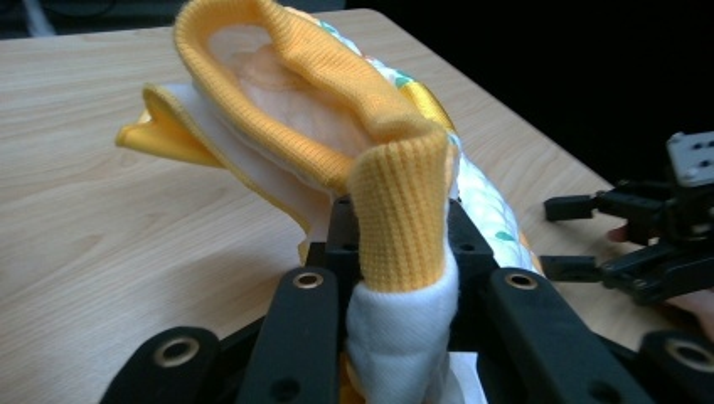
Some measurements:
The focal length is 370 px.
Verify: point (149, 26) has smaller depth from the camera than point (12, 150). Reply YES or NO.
NO.
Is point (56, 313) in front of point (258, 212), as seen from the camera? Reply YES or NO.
YES.
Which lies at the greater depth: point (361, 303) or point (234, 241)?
Point (234, 241).
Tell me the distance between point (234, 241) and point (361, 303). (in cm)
19.9 centimetres.
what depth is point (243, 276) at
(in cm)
23.6 centimetres.
